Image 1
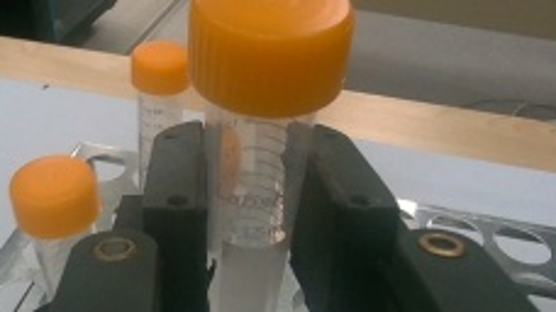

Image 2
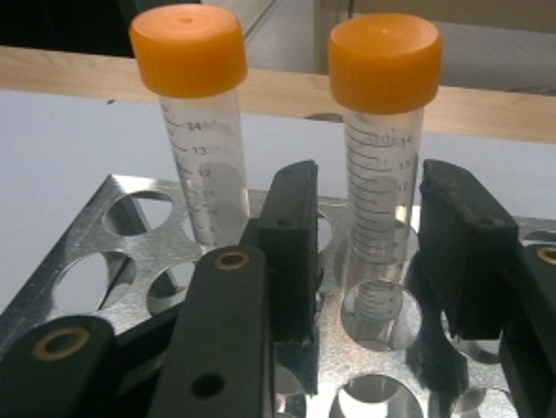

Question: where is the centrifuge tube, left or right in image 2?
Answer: Right

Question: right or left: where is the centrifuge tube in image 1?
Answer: Left

